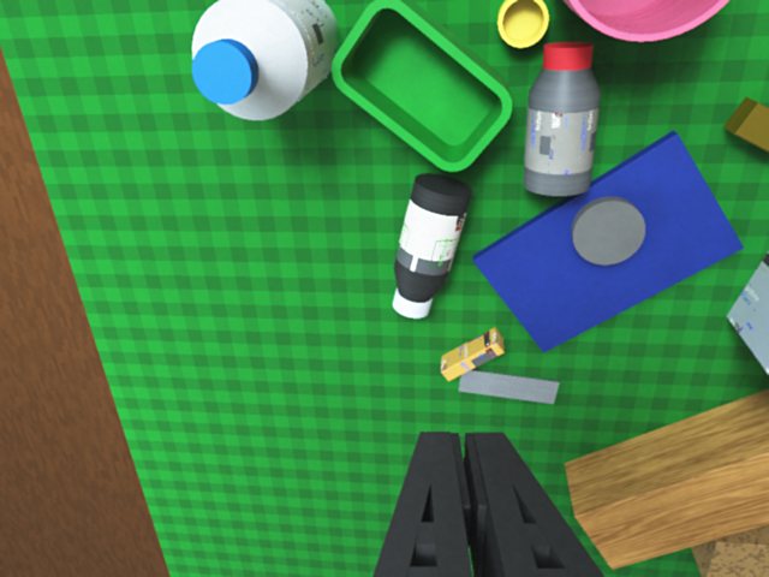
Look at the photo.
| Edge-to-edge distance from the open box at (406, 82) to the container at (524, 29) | 2 cm |
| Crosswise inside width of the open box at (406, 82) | 5 cm |
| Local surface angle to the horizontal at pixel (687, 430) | 90° |
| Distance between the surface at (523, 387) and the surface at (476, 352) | 7 cm |
